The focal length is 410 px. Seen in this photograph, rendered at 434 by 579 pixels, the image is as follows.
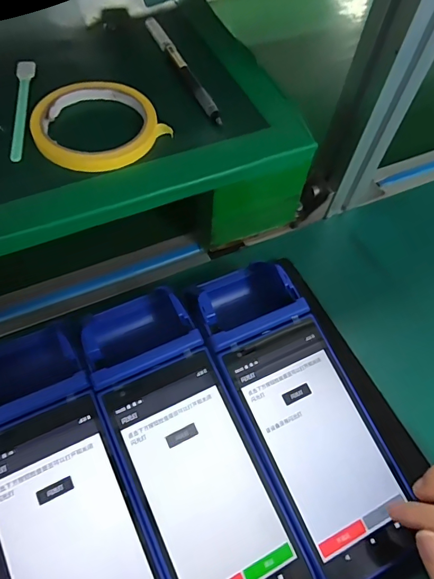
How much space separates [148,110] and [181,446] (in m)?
0.247

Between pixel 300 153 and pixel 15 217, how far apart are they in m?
0.243

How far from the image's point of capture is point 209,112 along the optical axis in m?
0.330

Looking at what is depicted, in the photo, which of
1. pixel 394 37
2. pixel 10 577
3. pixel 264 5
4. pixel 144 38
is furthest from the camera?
pixel 264 5

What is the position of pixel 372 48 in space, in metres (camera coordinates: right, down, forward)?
(0.111, -0.172, 0.294)

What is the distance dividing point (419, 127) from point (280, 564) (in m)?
2.398

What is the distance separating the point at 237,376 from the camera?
11.15 inches

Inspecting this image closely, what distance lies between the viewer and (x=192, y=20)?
15.65 inches

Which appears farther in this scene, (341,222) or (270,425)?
(341,222)

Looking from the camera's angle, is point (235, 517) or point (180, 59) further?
point (180, 59)

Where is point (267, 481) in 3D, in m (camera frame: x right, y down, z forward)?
(0.032, 0.123, 0.264)

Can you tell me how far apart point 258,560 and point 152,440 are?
9.4 centimetres

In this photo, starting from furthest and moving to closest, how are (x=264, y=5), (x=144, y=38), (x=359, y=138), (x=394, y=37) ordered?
(x=264, y=5), (x=144, y=38), (x=359, y=138), (x=394, y=37)

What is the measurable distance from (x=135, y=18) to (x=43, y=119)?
5.93 inches

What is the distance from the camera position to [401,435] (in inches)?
12.32

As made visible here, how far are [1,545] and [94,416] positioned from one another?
0.081 meters

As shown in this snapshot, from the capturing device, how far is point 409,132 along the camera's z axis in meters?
2.198

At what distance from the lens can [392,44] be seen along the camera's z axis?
0.910 ft

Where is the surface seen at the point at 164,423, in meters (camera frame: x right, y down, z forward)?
(-0.034, 0.087, 0.269)

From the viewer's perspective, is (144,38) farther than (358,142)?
Yes

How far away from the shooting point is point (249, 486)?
26.3 centimetres

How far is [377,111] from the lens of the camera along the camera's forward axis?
316 mm

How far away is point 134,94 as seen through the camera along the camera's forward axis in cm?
32.6
